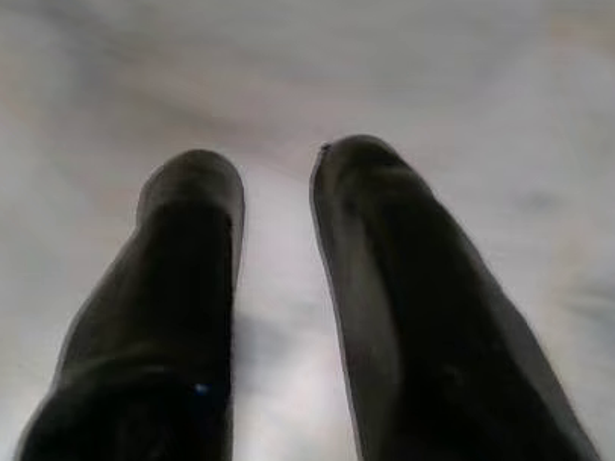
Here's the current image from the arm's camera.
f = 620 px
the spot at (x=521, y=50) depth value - 80 cm
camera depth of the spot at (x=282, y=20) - 76 cm
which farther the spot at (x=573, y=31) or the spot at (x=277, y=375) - the spot at (x=573, y=31)
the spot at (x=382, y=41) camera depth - 78 cm
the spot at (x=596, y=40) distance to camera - 81 cm
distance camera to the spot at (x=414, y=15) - 79 cm
